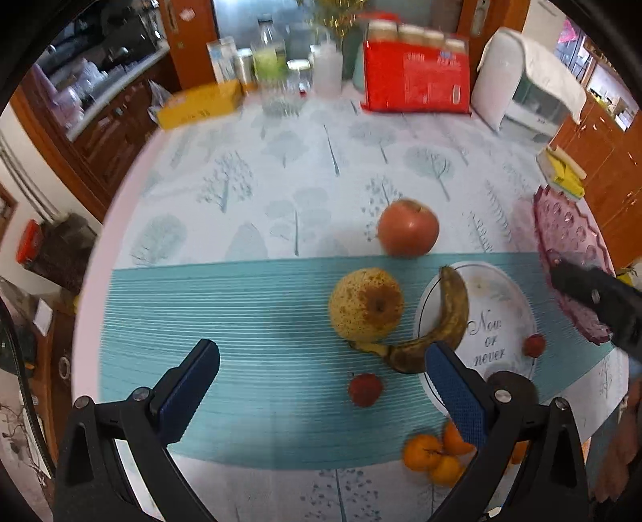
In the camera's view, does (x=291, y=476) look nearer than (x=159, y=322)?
Yes

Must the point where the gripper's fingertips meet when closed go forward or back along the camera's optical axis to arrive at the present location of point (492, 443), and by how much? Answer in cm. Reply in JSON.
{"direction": "back", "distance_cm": 8.8}

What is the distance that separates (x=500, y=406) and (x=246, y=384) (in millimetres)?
218

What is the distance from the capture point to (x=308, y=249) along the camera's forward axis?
0.931 feet

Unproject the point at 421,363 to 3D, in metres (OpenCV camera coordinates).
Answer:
(0.097, 0.087, 0.210)

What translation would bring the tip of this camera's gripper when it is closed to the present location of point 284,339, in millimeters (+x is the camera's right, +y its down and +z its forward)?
(-35, 32, 108)

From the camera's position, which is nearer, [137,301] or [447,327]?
[447,327]

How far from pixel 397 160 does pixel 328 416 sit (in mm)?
382

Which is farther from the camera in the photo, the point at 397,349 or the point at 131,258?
the point at 131,258

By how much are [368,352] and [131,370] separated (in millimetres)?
270

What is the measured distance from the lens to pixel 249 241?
285mm

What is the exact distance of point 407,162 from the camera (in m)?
0.368

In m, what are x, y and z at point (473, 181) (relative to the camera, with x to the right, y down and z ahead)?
(0.284, -0.167, 0.367)

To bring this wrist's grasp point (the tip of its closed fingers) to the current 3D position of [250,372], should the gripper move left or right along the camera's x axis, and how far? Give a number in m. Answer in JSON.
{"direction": "left", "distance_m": 0.067}

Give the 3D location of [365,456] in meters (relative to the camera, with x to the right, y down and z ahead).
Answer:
(0.045, 0.180, 0.190)

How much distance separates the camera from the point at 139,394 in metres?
0.062

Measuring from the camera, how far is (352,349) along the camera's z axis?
0.780 feet

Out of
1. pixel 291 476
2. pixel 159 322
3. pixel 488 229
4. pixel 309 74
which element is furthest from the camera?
pixel 309 74

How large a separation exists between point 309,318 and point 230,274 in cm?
10.2

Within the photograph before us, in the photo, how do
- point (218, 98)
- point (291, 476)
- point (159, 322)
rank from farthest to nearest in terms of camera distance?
point (218, 98), point (159, 322), point (291, 476)

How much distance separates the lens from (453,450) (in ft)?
0.557

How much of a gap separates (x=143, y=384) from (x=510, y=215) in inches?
23.80

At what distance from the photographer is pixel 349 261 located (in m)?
0.280

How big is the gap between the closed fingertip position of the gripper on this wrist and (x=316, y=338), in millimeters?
115

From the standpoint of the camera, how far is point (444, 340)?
215 millimetres

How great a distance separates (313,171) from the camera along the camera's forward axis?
1.120ft
